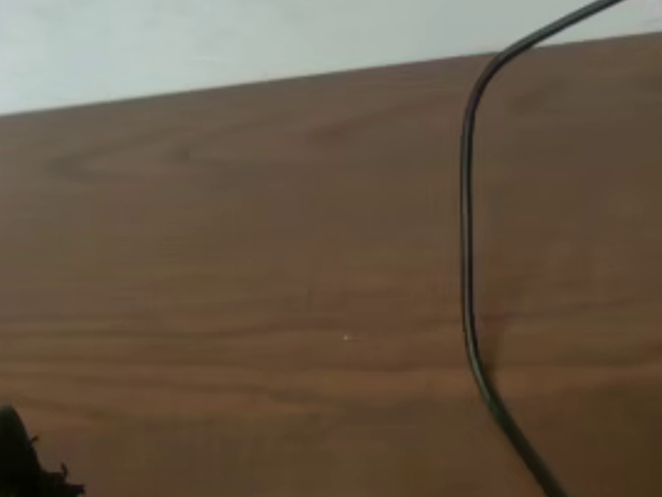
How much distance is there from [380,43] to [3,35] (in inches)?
12.03

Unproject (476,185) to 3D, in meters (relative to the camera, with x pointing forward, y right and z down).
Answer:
(0.460, 0.086, -0.037)

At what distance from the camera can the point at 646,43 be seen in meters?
0.565

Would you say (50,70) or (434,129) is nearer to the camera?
(434,129)

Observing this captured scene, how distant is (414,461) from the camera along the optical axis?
31.3 centimetres

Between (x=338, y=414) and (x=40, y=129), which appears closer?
(x=338, y=414)

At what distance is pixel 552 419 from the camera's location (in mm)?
313

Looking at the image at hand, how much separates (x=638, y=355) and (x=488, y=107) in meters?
0.251

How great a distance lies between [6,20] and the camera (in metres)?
0.655

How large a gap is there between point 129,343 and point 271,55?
30.6cm

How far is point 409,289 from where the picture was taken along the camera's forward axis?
39.8 centimetres

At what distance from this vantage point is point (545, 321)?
0.356m

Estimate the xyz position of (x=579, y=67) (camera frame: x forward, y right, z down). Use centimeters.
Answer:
(55.3, 18.0, -13.0)

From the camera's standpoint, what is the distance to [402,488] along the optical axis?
30.5cm

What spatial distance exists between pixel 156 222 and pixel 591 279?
0.267m

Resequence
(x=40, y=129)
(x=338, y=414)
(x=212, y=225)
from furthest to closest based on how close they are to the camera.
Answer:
(x=40, y=129)
(x=212, y=225)
(x=338, y=414)

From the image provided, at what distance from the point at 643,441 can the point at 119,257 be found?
12.24 inches

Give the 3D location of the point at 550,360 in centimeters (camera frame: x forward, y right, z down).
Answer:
(33.8, 9.4, 4.8)

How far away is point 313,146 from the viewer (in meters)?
0.540

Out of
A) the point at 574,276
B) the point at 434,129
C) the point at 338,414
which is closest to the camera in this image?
the point at 338,414

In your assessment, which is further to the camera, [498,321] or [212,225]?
[212,225]

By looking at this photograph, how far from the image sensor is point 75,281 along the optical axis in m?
0.470
